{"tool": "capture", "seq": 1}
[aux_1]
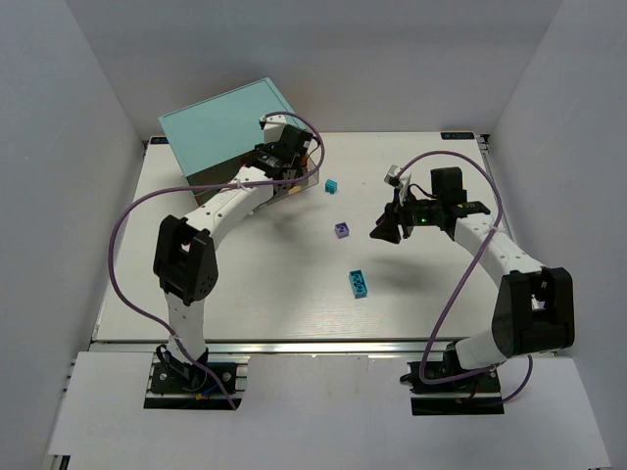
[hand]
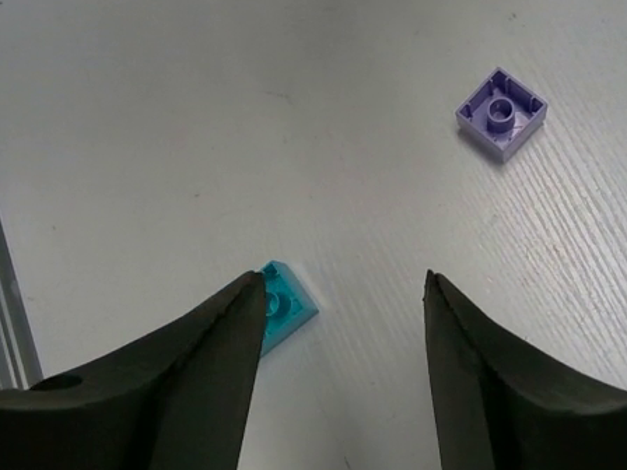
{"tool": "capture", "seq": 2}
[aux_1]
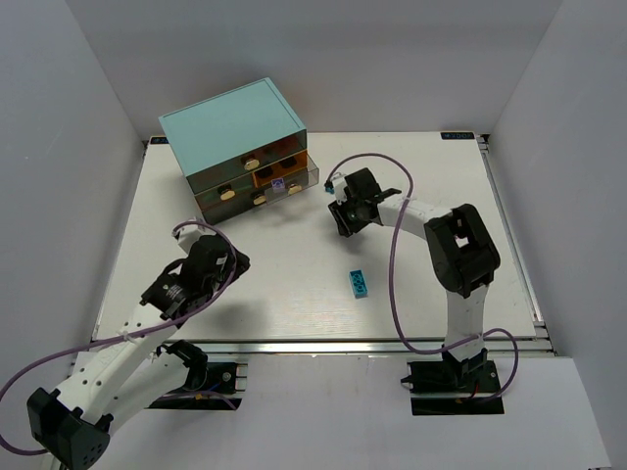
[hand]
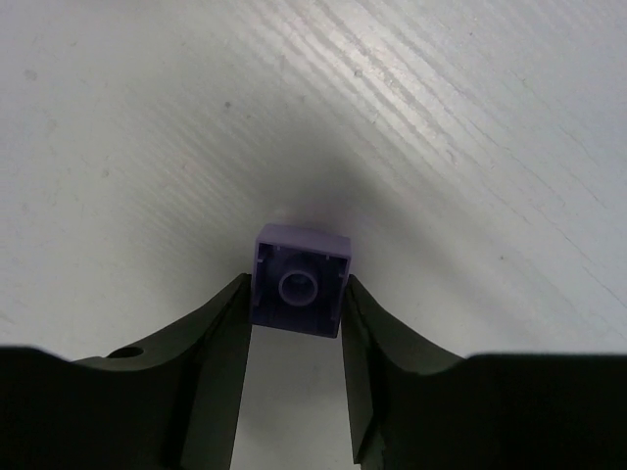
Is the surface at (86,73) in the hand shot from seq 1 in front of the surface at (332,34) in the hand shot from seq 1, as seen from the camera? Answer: no
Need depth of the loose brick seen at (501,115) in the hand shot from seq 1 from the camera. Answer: Roughly 27.3 cm from the viewpoint.
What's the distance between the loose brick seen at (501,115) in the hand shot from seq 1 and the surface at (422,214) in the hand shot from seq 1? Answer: Around 6.6 cm.
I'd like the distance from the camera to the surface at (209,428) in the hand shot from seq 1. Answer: Around 9.8 cm.
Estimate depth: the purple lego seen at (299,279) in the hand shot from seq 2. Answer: The depth is 13.6 cm.
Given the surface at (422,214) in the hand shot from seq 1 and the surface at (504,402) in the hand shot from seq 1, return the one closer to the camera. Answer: The surface at (504,402) in the hand shot from seq 1 sits closer.
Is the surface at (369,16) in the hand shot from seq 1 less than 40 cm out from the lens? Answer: yes
